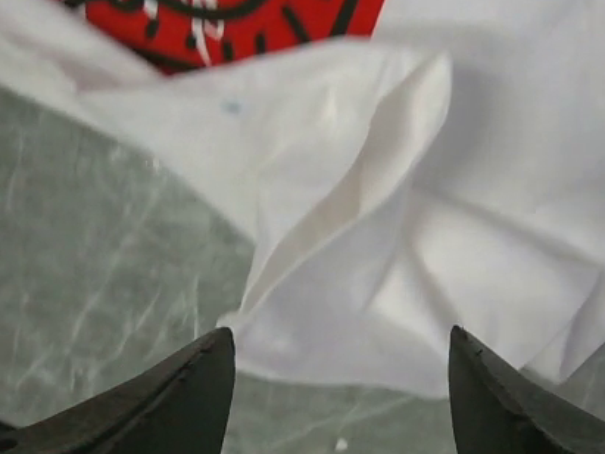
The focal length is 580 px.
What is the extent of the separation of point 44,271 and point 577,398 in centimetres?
29.9

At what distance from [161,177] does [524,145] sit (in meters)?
0.178

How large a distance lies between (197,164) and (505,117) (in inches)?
5.49

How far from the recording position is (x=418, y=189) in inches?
10.38

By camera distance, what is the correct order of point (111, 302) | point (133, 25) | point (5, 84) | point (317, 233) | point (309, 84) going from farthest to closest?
point (111, 302)
point (5, 84)
point (133, 25)
point (309, 84)
point (317, 233)

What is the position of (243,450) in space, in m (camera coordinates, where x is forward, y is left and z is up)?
(0.337, 0.035, -0.131)

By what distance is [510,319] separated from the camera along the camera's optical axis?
0.264 meters

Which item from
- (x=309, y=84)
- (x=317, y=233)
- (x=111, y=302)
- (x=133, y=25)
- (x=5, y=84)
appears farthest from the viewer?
(x=111, y=302)

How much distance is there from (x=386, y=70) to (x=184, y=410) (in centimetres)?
17.1

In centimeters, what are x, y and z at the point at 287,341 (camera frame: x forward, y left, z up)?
(22.6, 0.5, -4.5)

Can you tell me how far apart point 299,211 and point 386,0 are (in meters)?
0.099

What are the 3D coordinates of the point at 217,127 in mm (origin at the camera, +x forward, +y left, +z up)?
(262, 37, 43)

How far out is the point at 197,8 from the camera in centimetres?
27.5

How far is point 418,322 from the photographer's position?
25.2cm

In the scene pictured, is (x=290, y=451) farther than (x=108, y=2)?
Yes

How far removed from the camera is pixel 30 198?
1.104 feet

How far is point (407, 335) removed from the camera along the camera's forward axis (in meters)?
0.248

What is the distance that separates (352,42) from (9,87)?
18.3 centimetres

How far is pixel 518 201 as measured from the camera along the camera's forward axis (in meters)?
0.250

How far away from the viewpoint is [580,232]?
245mm

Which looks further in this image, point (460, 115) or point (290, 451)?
point (290, 451)

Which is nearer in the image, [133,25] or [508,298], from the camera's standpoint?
[508,298]

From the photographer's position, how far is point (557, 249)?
0.250 m
